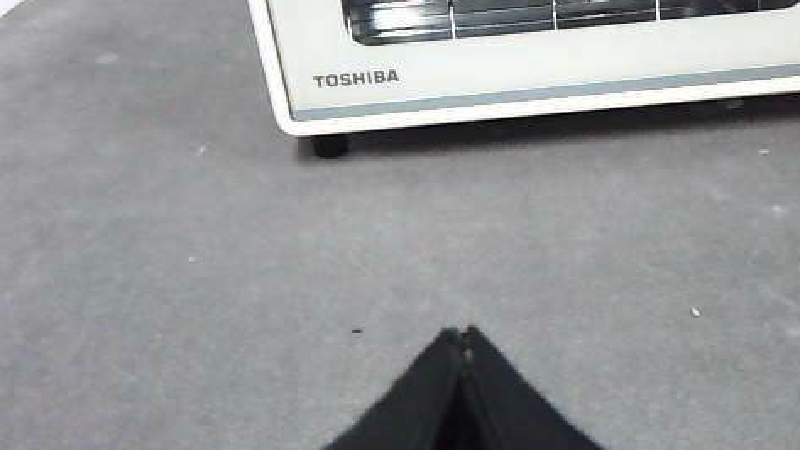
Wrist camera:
[request] If the gripper moves 40 cm in the direction it points, is it still short of the oven seen at (616, 78), or not? Return a boolean.
[reply] False
[request] Do I correct left or right to get aligned with the oven seen at (616, 78)?
[reply] Right
